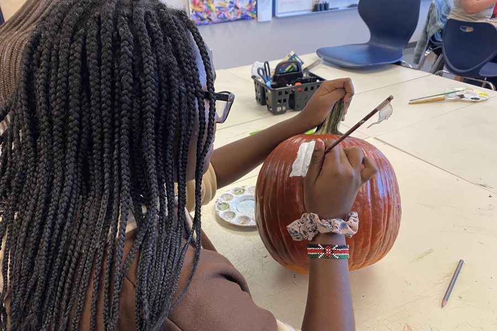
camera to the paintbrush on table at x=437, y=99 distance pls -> 160.2 centimetres.
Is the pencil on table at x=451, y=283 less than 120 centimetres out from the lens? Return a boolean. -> True
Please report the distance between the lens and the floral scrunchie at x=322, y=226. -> 76.2 centimetres.
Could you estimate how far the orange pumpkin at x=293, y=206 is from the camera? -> 86.8 centimetres.
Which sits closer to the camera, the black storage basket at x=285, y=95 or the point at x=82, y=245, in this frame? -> The point at x=82, y=245.
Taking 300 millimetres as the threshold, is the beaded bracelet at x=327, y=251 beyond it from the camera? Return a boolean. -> True
